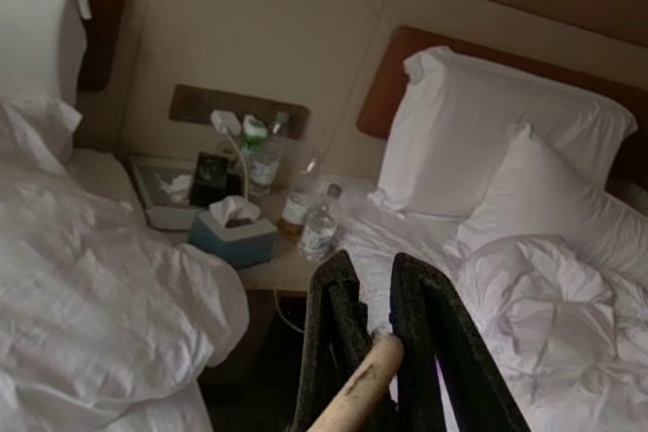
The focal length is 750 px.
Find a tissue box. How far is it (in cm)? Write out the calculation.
Pixel: (240, 244)
Edge pixels: (190, 234), (273, 247)
Size in the image = sqrt((273 - 190)^2 + (247 - 234)^2) = 84 px
Actual size ≈ 18.5 cm
Distance = focal length * actual size / size in the image = 750 * 18.5 / 84 = 165.2 cm
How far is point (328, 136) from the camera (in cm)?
193.9
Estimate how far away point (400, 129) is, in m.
1.879
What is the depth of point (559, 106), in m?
1.988
